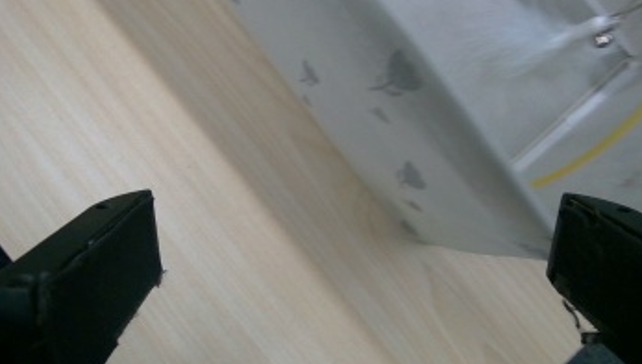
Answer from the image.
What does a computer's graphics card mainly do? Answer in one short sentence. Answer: It processes and produces the images shown on the screen.
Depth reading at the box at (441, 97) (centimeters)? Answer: Maybe 15.6 cm.
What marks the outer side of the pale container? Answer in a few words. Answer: Scattered grey leaf-like shapes
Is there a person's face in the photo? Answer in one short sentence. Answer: No, there is no face in the photo.
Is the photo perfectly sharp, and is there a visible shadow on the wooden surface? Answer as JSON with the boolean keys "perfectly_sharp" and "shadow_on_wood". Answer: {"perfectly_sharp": false, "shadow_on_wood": true}
